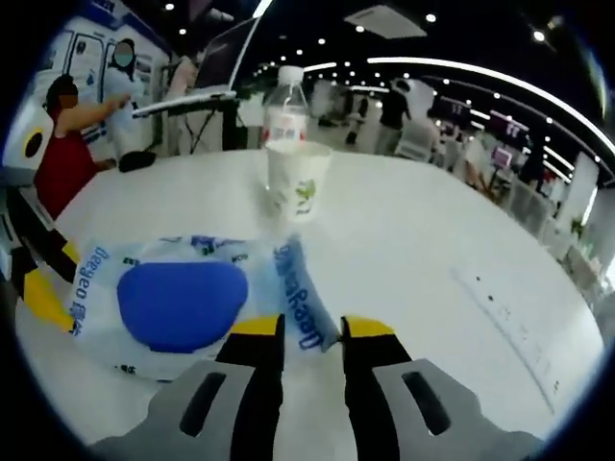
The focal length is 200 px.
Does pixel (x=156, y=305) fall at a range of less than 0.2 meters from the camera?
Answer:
Yes.
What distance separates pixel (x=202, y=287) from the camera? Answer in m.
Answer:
0.121 meters.
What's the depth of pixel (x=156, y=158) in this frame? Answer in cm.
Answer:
35.1 centimeters.
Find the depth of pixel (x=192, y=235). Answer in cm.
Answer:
16.7 centimeters.
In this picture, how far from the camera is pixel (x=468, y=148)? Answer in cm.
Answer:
155.2 centimeters.
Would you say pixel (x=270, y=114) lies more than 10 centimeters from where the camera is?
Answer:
Yes.
